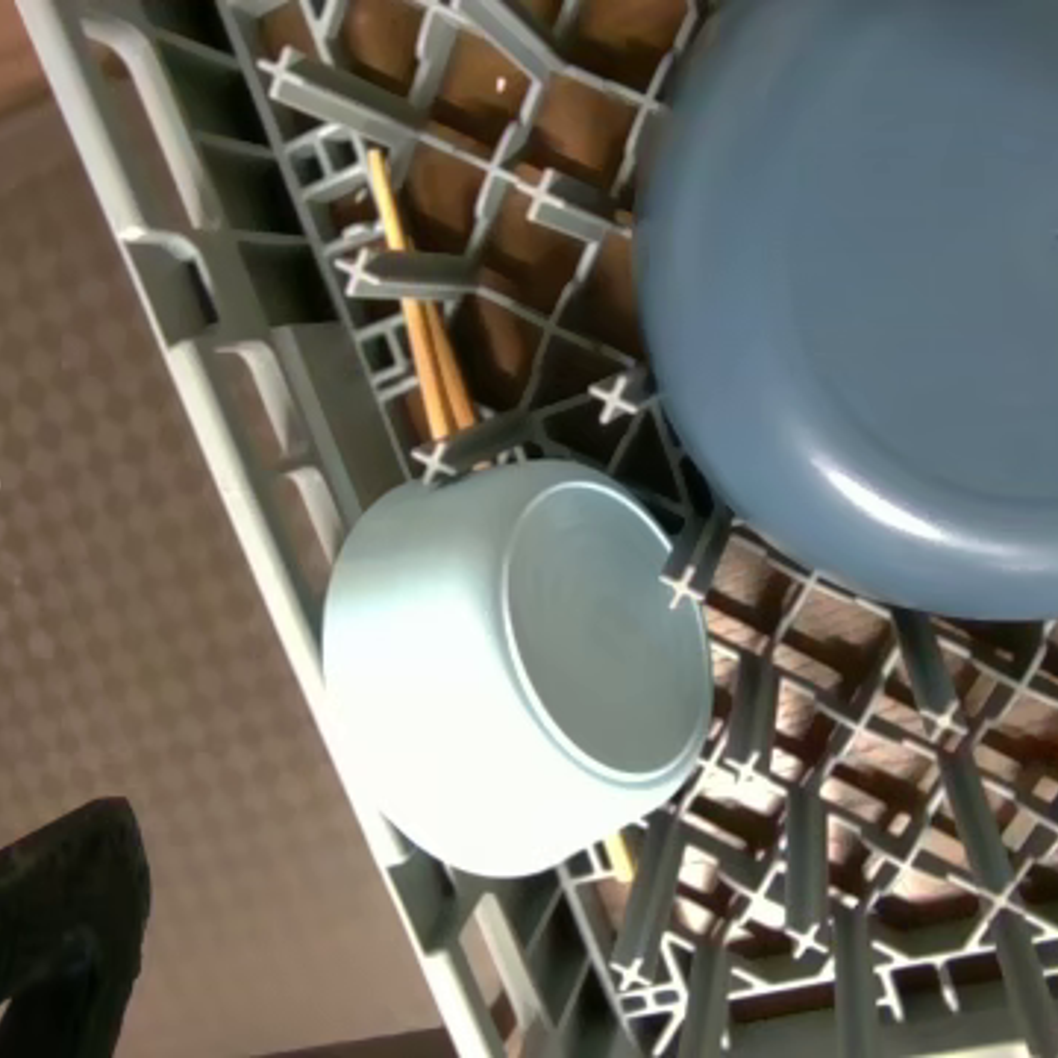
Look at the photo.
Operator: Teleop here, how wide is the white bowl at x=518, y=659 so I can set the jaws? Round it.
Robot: It measures about 0.10 metres.
